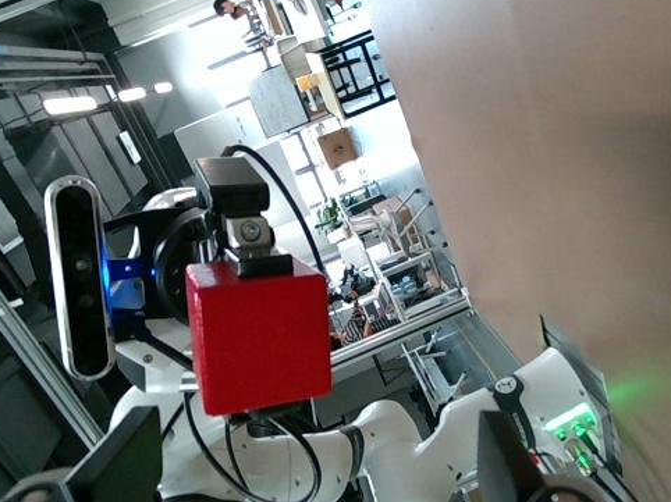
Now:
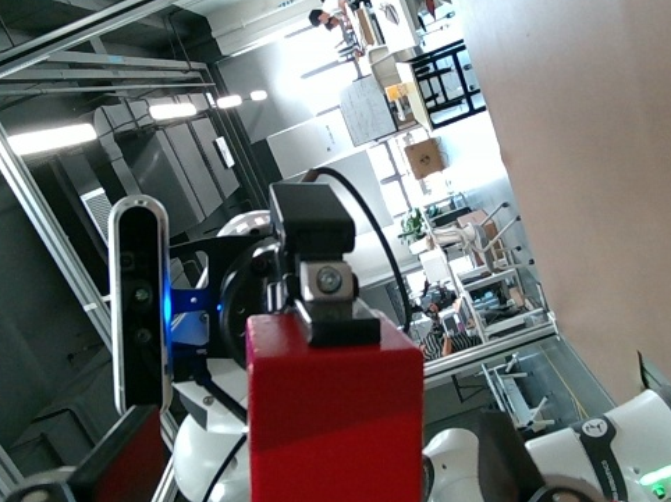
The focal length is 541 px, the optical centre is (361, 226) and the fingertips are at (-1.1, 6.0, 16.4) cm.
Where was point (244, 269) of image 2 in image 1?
[174, 236]
